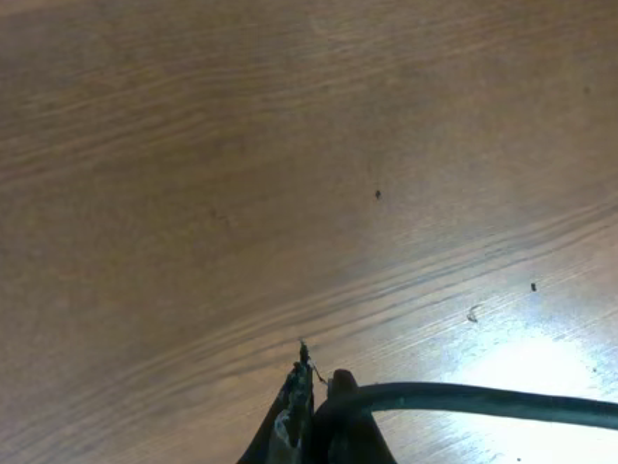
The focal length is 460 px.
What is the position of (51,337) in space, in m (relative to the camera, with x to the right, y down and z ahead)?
(-0.161, 0.066, 0.290)

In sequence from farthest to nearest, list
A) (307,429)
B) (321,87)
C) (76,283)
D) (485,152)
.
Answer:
(485,152), (321,87), (76,283), (307,429)

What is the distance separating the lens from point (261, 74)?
321 mm

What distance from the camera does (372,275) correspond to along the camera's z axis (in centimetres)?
33.5

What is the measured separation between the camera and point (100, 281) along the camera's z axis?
0.297 metres

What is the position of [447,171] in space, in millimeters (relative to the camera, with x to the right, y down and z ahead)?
(108, -47, 350)

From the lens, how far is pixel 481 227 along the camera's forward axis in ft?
1.165

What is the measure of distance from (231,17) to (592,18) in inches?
12.20

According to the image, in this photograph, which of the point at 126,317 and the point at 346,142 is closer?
the point at 126,317

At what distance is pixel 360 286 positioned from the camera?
0.333m

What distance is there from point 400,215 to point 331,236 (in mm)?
56

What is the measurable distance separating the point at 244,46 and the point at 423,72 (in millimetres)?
137

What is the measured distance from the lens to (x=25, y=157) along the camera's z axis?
0.289m

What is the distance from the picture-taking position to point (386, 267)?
33.7 cm

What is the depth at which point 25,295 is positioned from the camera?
28.8 cm

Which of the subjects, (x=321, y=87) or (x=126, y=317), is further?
(x=321, y=87)

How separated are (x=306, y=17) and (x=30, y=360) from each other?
29.4 cm

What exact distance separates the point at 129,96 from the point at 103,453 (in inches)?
9.11

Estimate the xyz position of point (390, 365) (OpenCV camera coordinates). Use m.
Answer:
(0.061, 0.099, 0.337)

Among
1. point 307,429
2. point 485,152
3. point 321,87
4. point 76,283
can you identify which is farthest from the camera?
point 485,152

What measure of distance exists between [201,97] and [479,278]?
248 millimetres

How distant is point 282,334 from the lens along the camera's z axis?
0.320 meters

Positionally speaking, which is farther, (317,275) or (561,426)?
(561,426)
